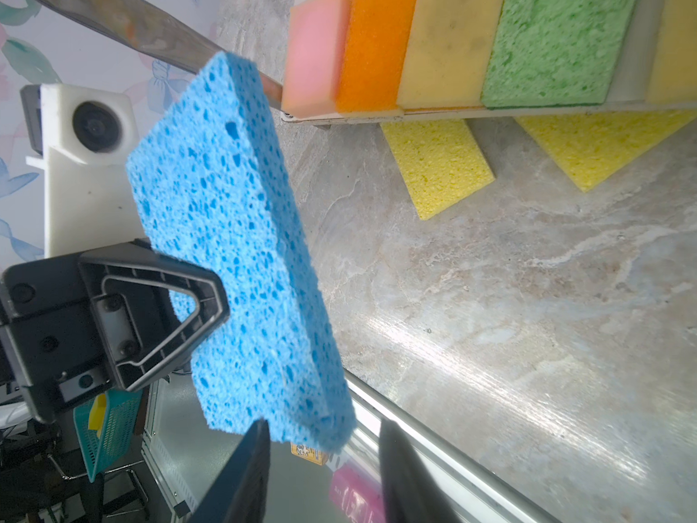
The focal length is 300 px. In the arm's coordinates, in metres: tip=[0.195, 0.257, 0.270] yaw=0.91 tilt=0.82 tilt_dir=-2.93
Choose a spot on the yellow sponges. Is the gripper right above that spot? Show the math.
Yellow sponges: at (437, 167)
Going straight down, the gripper lands at: (329, 437)
Gap right in the image: about -0.052 m (measured parallel to the ground, though from here the point appears right of the landing spot)
Gap up in the image: about 0.151 m
Image right, in the arm's axes = (cos(yaw), sin(yaw)) = (cos(0.91), sin(0.91)) = (0.614, 0.790)
Image up, in the arm's axes = (-sin(yaw), cos(yaw)) = (-0.790, 0.614)
Move = gap right * image right + gap up * image up = -0.052 * (0.614, 0.790) + 0.151 * (-0.790, 0.614) = (-0.151, 0.052) m
Goal = tip + move = (0.195, 0.257) + (-0.151, 0.052) = (0.044, 0.309) m
Length of the move = sqrt((-0.151)^2 + 0.052^2) = 0.160 m
Lined up (within 0.02 m)? 0.160 >= 0.02, so no
